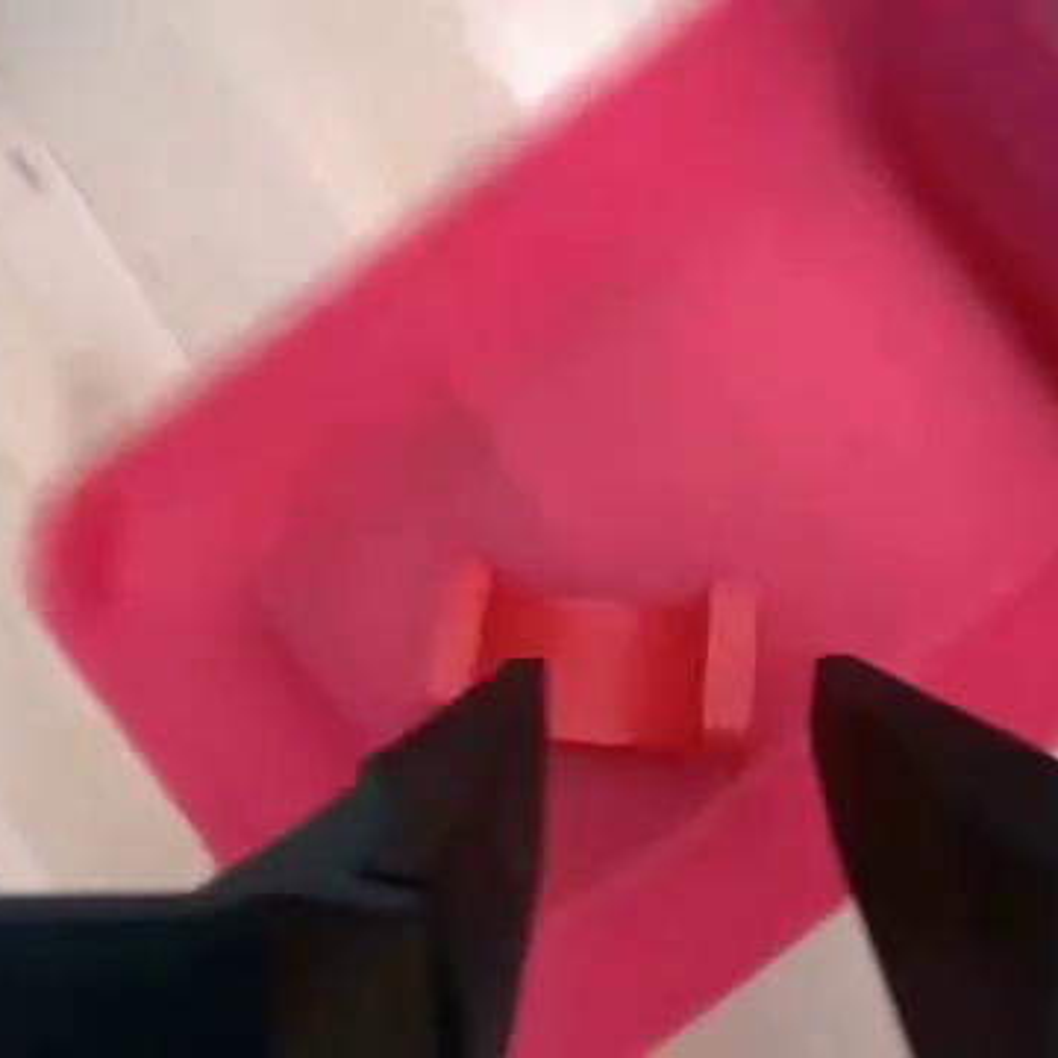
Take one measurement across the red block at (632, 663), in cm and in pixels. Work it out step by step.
Physical span ≈ 5.8 cm
Opposite edges: (440, 647), (753, 673)
Span in the image = √((753 - 440)² + (673 - 647)²) = 314 px
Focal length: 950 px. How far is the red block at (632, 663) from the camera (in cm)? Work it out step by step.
Distance = focal length · physical span / span in the image = 950 · 5.8 / 314 = 17.5 cm
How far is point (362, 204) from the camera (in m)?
0.21
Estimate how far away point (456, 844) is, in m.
0.07
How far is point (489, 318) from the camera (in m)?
0.19
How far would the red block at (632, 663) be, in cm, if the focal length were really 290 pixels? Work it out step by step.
Distance = focal length · physical span / span in the image = 290 · 5.8 / 314 = 5.4 cm
